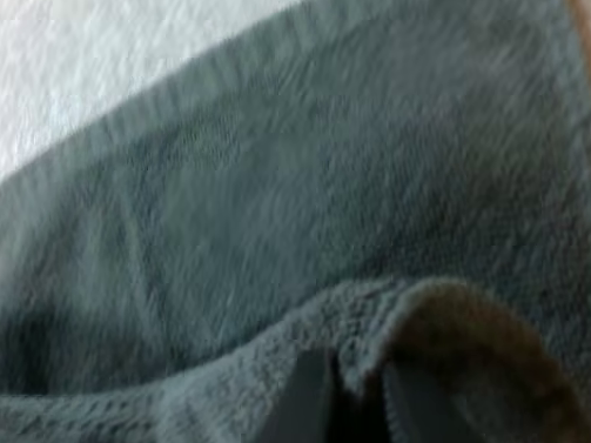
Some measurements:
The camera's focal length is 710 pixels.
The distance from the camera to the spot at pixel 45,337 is 22.2 centimeters.
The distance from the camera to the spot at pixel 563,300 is 12.1 centimeters.
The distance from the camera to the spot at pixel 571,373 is 12.1 centimeters.
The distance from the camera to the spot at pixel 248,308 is 16.8 centimeters.
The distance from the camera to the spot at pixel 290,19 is 17.8 centimeters.
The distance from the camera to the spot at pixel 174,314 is 18.6 centimeters.
